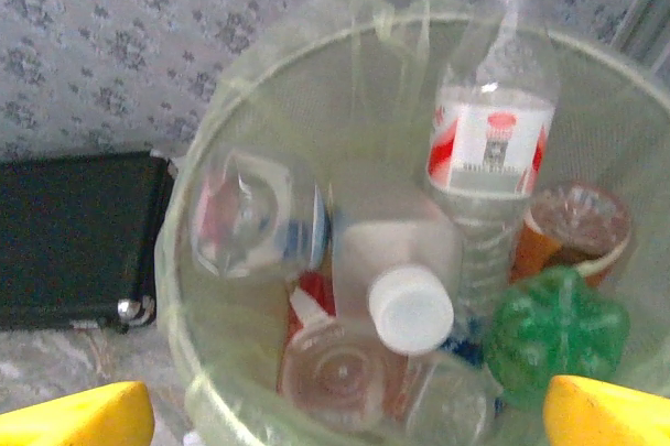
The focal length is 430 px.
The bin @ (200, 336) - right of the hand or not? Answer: No
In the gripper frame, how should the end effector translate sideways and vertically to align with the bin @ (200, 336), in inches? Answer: 2.5 inches to the left, 1.9 inches down
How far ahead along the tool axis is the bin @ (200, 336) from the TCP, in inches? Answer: Approximately 3.3 inches
